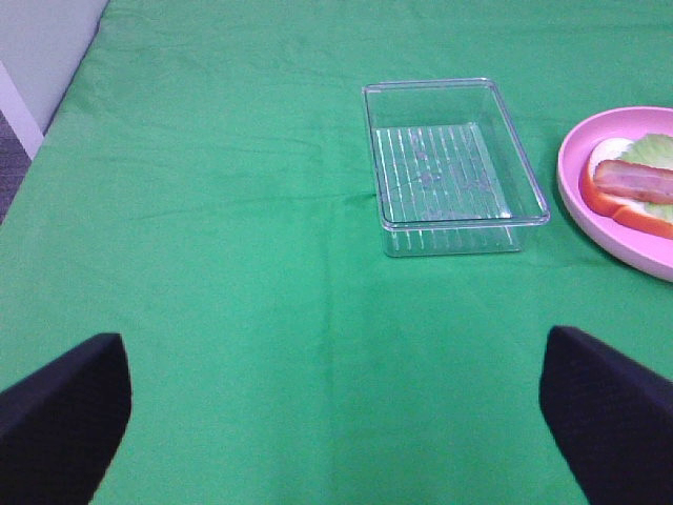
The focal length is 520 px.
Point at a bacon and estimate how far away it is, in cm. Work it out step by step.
Pixel: (617, 178)
Opposite edges: (631, 198), (638, 165)
Span in the image = √((638 - 631)² + (198 - 165)²) = 34 px
True span ≈ 2.9 cm
Distance = focal length · true span / span in the image = 520 · 2.9 / 34 = 44.4 cm
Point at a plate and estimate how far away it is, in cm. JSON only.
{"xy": [646, 251], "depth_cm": 44.0}
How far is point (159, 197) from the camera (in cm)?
48.9
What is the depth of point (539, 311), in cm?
40.8
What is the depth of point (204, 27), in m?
0.69
